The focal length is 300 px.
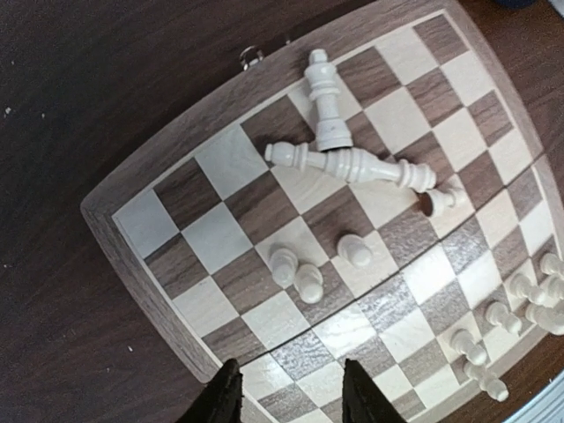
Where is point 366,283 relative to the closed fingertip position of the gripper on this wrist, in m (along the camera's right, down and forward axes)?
(0.042, -0.017, 0.071)

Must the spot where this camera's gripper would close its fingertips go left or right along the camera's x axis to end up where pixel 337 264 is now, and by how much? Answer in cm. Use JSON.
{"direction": "right", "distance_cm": 2.5}

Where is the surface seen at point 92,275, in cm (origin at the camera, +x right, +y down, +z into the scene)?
(-14.9, 4.2, 18.8)

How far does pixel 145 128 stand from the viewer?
17.6cm

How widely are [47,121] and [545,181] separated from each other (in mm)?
380

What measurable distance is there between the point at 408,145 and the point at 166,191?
139 millimetres

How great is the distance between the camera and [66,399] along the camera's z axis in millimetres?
205

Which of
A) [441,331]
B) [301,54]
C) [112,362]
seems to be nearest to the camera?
[301,54]

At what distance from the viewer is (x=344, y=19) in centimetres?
14.6

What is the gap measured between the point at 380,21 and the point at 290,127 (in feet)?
0.291

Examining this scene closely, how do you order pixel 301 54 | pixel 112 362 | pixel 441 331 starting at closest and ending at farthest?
1. pixel 301 54
2. pixel 441 331
3. pixel 112 362

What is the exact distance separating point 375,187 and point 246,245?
78 mm

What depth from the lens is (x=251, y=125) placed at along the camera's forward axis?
15.4 cm

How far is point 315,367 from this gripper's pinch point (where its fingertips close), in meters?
0.088

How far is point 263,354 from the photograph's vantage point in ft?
0.554

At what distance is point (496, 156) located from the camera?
15.6 centimetres

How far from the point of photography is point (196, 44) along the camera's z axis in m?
0.170

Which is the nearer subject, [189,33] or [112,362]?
[189,33]

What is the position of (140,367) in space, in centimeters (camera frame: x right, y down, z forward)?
(-12.0, 11.8, 19.8)

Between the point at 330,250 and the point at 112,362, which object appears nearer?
the point at 330,250

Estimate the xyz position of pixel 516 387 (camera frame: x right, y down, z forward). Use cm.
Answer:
(23.1, 17.0, 20.9)

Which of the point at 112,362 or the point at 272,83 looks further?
the point at 112,362

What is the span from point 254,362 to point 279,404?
39 mm

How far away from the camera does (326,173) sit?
0.148 m

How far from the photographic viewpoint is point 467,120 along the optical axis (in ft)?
0.503

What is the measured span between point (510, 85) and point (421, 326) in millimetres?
174

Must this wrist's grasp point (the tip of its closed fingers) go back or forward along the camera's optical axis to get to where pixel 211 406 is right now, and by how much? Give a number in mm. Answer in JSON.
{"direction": "back", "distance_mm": 29}
